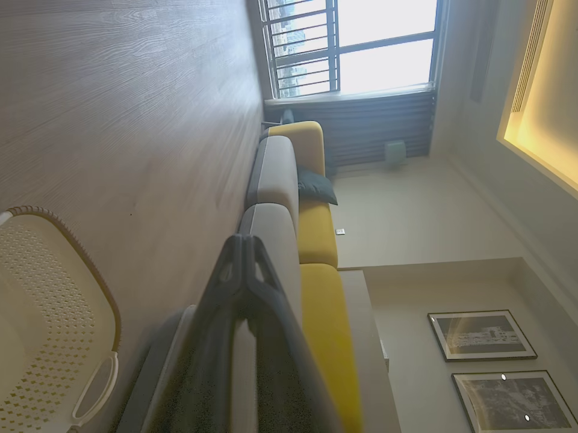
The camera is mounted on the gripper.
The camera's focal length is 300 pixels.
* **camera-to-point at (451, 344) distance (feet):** 8.3
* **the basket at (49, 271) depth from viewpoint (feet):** 1.4
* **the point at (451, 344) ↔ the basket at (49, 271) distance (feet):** 9.4
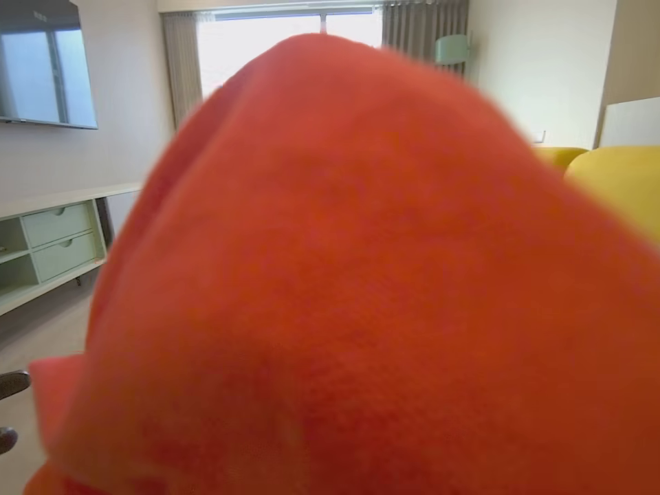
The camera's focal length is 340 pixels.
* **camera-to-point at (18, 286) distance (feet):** 4.3
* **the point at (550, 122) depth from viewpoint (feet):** 7.4
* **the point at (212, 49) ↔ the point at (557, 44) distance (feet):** 10.1
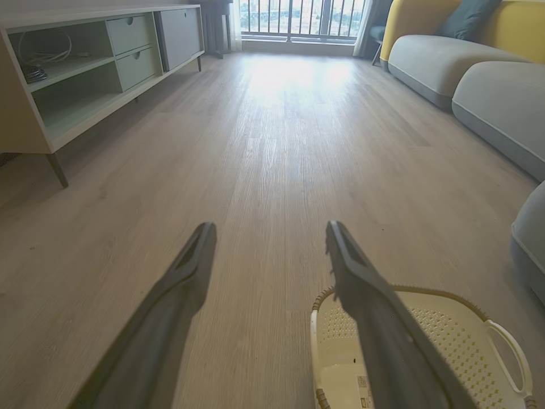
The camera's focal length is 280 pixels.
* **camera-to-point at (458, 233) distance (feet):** 2.8
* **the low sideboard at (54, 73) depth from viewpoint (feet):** 3.1
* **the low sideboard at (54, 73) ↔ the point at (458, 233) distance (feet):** 4.7
